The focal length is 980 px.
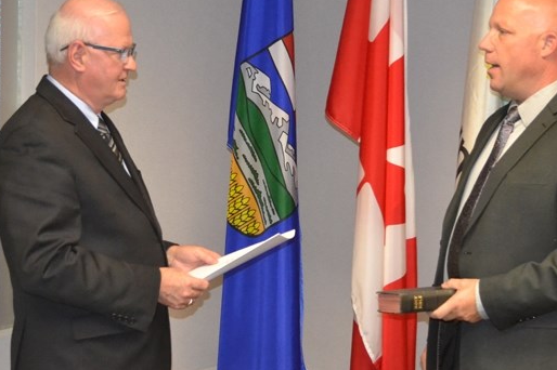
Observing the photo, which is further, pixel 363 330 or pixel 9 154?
pixel 363 330

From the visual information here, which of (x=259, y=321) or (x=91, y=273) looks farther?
(x=259, y=321)

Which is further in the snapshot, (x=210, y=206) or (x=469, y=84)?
(x=210, y=206)

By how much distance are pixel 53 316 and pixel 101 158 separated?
1.28 feet

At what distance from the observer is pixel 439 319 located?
241cm

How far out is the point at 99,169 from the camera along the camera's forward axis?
237cm

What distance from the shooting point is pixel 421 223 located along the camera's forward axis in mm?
3920

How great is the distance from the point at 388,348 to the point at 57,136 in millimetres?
1584

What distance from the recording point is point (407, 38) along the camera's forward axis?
3.91 m

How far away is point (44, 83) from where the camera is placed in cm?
244

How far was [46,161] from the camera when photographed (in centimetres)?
227

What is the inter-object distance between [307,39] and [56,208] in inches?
84.9

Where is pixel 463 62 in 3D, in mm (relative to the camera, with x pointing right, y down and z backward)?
(724, -482, -3807)

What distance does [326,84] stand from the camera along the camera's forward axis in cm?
415

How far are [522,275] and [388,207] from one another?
1197 mm

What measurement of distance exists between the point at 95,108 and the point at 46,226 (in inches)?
16.0

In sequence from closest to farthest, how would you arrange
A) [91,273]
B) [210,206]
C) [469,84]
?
[91,273]
[469,84]
[210,206]

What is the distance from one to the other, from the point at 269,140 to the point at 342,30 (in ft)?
1.60

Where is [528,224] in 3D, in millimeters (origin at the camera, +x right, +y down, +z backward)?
(594, 94, -2314)

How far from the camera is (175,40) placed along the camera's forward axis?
3.75 metres

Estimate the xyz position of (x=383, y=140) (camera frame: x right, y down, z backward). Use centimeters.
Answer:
(37, -16, -342)

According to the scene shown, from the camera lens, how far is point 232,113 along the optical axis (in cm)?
346

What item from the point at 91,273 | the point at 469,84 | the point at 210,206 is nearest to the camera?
the point at 91,273
